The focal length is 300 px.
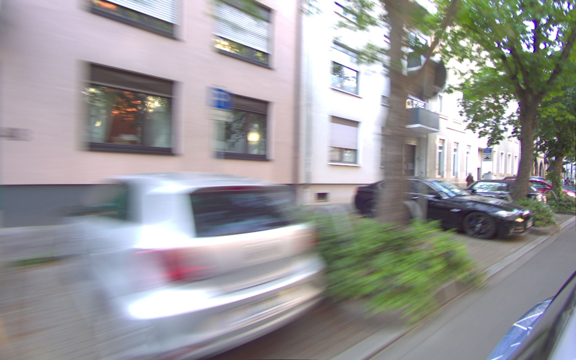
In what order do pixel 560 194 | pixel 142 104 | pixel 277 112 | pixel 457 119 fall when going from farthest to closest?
pixel 457 119
pixel 560 194
pixel 277 112
pixel 142 104

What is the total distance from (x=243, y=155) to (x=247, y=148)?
35 centimetres

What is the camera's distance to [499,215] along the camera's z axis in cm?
703

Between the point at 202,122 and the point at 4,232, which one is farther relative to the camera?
the point at 202,122

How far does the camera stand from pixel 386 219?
31.4 feet

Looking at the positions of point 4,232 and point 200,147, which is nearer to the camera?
point 4,232

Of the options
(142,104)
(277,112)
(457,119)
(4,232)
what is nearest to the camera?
(4,232)

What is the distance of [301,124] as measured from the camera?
36.0 feet

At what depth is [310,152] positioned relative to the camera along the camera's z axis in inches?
439

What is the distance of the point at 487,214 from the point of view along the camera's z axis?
7.14m

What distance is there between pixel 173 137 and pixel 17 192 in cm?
345

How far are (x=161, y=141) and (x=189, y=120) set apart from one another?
99 cm

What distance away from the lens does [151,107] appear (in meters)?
8.19

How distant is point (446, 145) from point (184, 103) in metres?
17.8

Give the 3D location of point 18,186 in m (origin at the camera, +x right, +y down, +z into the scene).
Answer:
(-5.37, 0.18, 6.02)

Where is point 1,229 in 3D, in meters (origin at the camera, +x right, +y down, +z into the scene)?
(-5.48, 0.98, 5.77)

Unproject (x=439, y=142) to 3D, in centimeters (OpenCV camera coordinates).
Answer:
(990, -210, 1891)

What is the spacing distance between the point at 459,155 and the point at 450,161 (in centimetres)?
191

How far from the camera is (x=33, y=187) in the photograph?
6198 mm

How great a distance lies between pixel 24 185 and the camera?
6.10 metres

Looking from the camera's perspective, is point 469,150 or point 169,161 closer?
point 169,161

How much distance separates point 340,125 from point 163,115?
23.5 ft

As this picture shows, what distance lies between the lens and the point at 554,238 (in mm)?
7505
